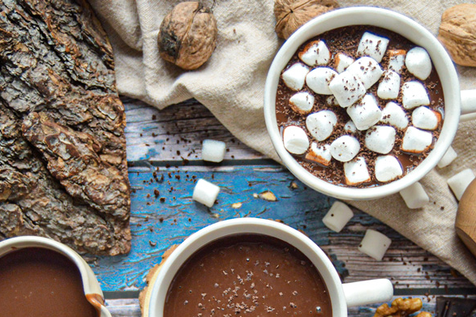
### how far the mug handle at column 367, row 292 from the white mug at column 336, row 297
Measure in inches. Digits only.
0.7

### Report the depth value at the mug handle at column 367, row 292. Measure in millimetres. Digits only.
348

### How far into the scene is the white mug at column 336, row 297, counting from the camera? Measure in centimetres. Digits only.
35.4

